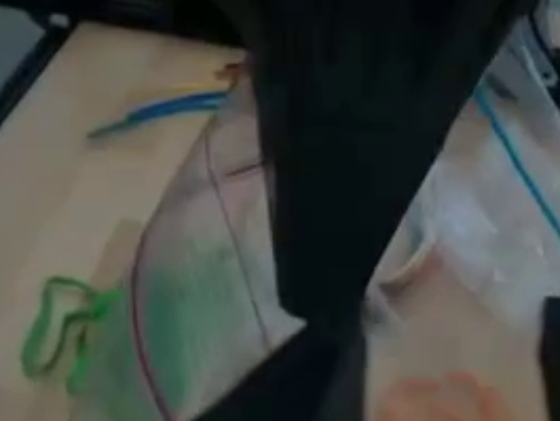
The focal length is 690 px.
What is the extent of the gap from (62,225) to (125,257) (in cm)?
5.1

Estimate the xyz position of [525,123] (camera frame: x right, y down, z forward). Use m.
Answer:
(0.219, -0.077, 0.587)

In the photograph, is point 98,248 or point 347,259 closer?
point 347,259

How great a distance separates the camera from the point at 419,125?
12.1 centimetres

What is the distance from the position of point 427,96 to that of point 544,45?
556mm

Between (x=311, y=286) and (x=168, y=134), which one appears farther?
(x=168, y=134)

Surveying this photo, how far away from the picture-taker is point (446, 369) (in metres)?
0.416

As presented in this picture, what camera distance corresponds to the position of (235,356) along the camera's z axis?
41.5cm

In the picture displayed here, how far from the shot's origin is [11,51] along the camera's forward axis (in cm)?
62.8

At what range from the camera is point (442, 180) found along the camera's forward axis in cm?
52.7

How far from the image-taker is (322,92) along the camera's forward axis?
11.6cm

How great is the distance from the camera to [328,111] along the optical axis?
0.117 m

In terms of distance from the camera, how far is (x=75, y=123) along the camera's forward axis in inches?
21.78

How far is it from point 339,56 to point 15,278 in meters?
0.381

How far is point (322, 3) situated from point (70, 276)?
374mm

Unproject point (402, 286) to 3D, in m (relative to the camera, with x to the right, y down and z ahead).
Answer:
(0.084, 0.052, 0.460)

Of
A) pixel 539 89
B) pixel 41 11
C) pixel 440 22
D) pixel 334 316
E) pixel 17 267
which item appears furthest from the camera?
pixel 41 11

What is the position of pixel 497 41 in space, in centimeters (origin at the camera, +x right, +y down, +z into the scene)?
(4.0, -3.1, 12.1)

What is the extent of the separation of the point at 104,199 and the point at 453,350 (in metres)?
0.260

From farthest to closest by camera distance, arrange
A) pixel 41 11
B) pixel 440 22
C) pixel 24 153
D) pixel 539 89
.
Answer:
1. pixel 41 11
2. pixel 539 89
3. pixel 24 153
4. pixel 440 22

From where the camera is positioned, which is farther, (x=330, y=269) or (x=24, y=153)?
(x=24, y=153)

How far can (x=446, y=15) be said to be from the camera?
11.9 centimetres

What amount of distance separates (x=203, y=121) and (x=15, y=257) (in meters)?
0.178
